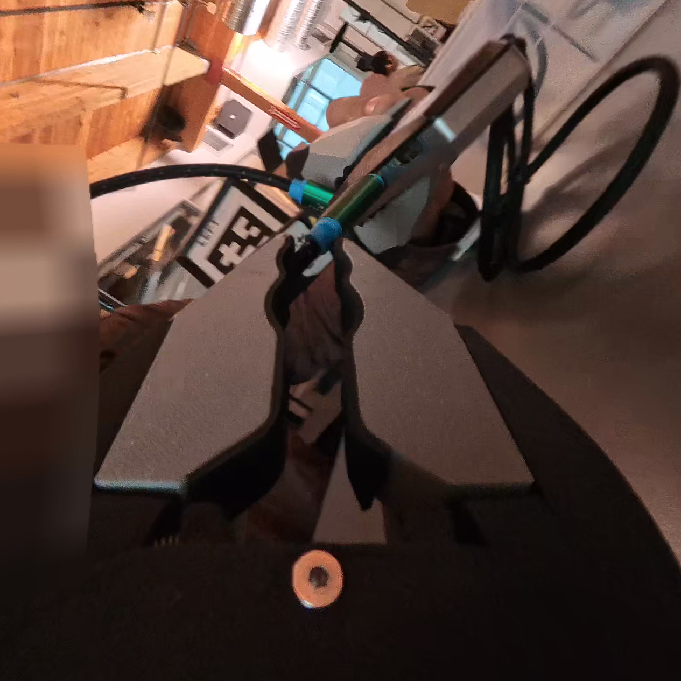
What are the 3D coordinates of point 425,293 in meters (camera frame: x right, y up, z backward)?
(0.072, 0.045, -0.380)

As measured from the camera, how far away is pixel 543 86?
1.065 ft

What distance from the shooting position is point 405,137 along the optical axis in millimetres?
129

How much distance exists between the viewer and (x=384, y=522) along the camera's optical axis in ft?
0.794

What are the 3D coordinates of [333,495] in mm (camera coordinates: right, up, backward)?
(-6, -103, -319)

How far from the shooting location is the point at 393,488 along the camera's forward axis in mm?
75

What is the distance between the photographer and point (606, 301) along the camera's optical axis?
0.182 m

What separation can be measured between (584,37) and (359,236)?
0.232m

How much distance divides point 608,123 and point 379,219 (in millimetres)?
168

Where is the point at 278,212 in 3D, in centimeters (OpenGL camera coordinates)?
(-13.7, 28.2, -89.5)

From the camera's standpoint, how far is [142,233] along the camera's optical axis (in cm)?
460.9

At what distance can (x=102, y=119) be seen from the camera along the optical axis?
4307mm

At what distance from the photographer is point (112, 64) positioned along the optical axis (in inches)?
149.14

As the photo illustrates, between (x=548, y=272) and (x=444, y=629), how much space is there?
0.213 meters

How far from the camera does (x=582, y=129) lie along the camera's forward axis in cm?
28.6
